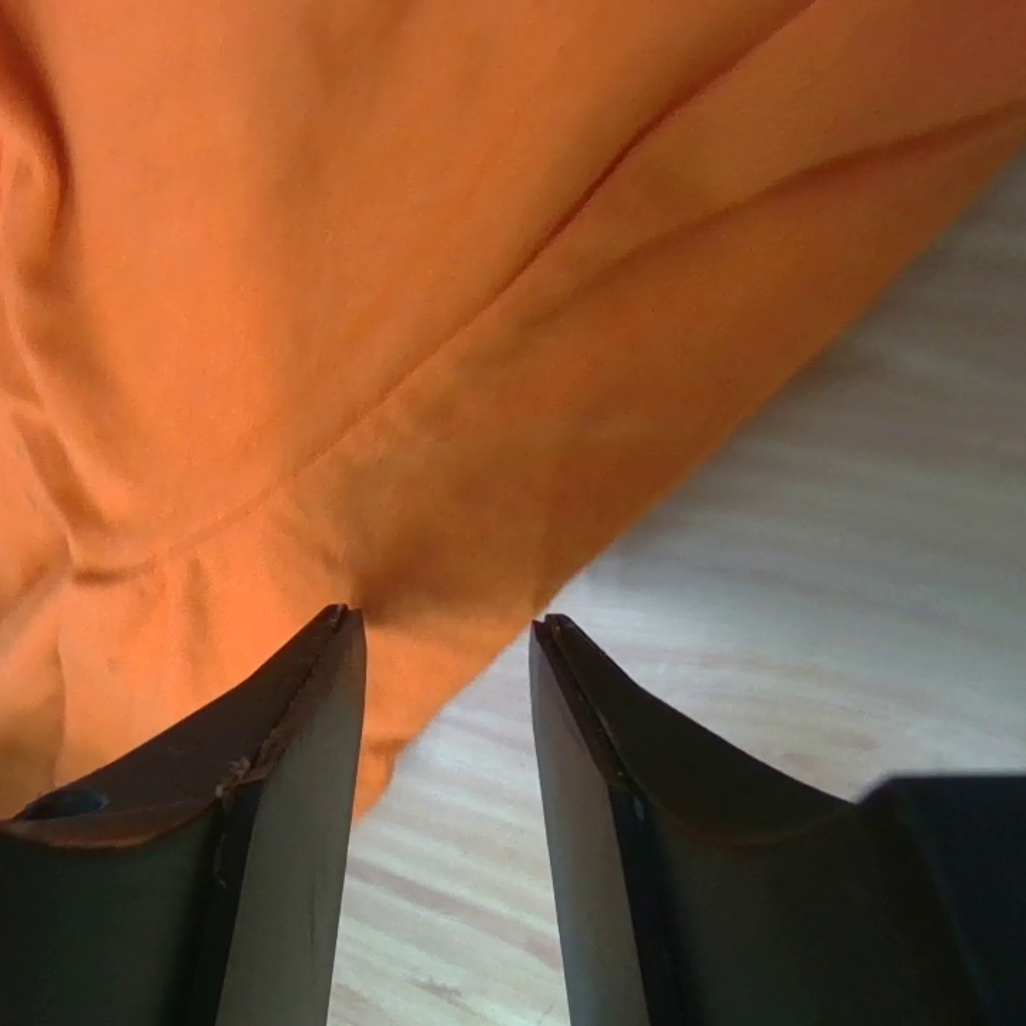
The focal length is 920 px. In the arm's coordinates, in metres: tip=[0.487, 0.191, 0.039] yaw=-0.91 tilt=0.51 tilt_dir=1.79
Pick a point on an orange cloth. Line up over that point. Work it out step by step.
Orange cloth: at (315, 287)
Going straight down, the gripper lands at: (468, 578)
Gap right in the image: about -0.026 m
Gap up in the image: about 0.047 m
Image right, in the arm's axes = (cos(yaw), sin(yaw)) = (cos(-0.91), sin(-0.91)) = (0.614, -0.790)
Image up, in the arm's axes = (-sin(yaw), cos(yaw)) = (0.790, 0.614)
Move = gap right * image right + gap up * image up = -0.026 * (0.614, -0.790) + 0.047 * (0.790, 0.614) = (0.021, 0.049) m
Goal = tip + move = (0.487, 0.191) + (0.021, 0.049) = (0.508, 0.240) m
Distance to move = sqrt(0.021^2 + 0.049^2) = 0.053 m
Lined up already (within 0.02 m)? 0.053 >= 0.02, so no
